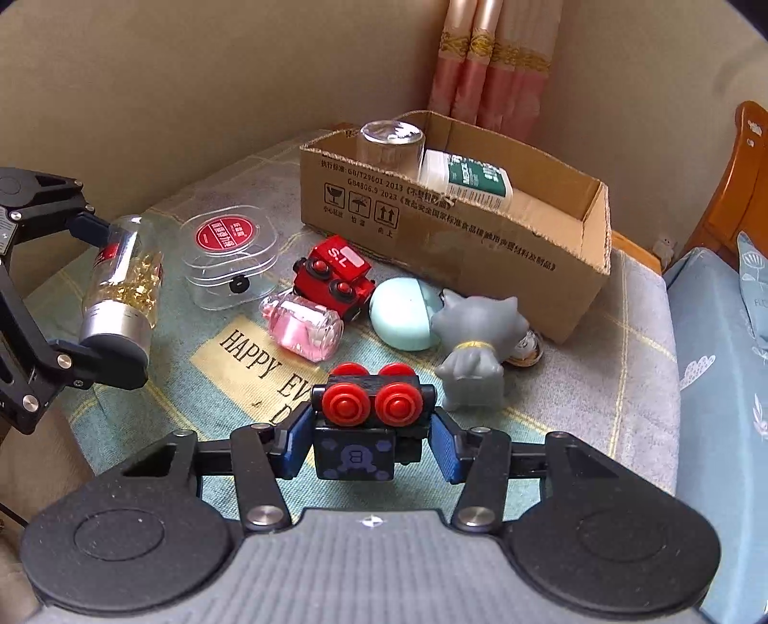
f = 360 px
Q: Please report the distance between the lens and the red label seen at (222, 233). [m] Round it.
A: 0.24
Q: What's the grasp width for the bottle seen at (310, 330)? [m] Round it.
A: 0.03
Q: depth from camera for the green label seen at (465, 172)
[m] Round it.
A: 0.29
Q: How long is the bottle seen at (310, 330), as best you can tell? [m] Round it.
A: 0.05
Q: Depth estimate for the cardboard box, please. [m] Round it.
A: 0.21
